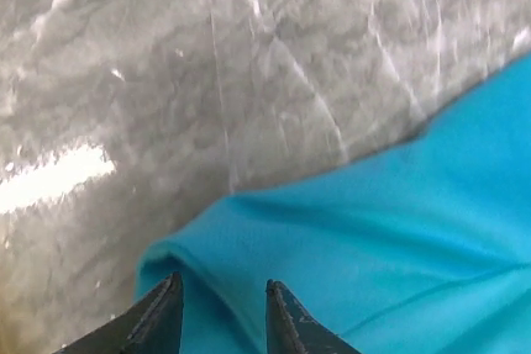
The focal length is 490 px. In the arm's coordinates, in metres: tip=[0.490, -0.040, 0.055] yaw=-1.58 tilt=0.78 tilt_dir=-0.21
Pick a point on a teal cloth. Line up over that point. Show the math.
Teal cloth: at (468, 254)
Where the gripper would land: (211, 271)
Error right in the image ≈ 0.104 m
Error up in the image ≈ 0.005 m
Image right, in the arm's axes = (cos(yaw), sin(yaw)) = (cos(-1.58), sin(-1.58)) = (-0.009, -1.000)
Image up, in the arm's axes = (-sin(yaw), cos(yaw)) = (1.000, -0.009)
Move = error right * image right + error up * image up = 0.104 * (-0.009, -1.000) + 0.005 * (1.000, -0.009) = (0.004, -0.104) m
Target = tip + move = (0.490, -0.040) + (0.004, -0.104) = (0.494, -0.144) m
Distance to move = sqrt(0.004^2 + (-0.104)^2) = 0.104 m
Lined up to begin with (within 0.02 m)? 0.104 >= 0.02, so no
